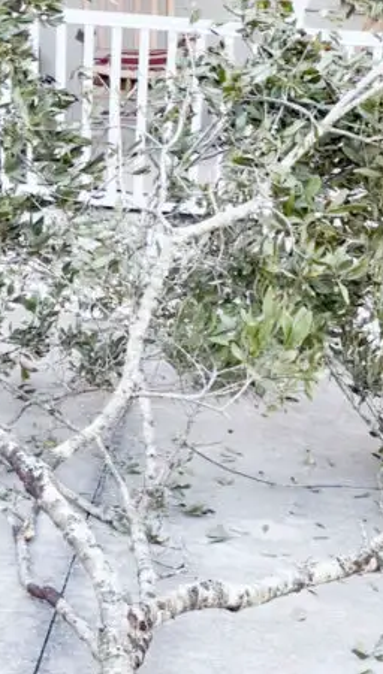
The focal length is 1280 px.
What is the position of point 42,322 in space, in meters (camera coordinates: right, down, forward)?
(-0.45, -0.04, 3.86)

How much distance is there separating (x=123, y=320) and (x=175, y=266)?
226 mm

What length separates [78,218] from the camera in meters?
3.67

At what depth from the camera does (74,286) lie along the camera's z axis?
12.0 ft

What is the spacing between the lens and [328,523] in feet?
11.5

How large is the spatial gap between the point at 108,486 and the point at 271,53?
1.31m

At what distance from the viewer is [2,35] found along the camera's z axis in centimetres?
365

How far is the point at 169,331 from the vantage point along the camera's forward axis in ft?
11.8

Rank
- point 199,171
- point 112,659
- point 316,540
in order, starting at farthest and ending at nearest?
point 199,171, point 316,540, point 112,659

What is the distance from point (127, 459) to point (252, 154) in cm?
102

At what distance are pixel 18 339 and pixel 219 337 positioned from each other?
1029mm

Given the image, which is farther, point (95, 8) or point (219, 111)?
point (95, 8)

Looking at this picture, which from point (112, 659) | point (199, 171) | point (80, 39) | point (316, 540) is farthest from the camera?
point (199, 171)

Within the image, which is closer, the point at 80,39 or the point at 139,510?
the point at 139,510

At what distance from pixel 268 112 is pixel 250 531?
3.72 feet

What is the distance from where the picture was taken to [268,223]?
3.35 metres

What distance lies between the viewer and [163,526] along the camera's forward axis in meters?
3.43

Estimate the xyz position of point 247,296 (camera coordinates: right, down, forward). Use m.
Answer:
(0.16, -0.11, 3.56)

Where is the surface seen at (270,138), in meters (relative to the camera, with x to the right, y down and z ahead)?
(0.20, -0.51, 3.38)

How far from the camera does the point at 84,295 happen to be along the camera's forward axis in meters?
3.71

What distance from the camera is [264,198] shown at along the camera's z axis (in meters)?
3.32

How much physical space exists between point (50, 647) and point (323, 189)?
149 cm

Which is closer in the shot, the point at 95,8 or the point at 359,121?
the point at 359,121
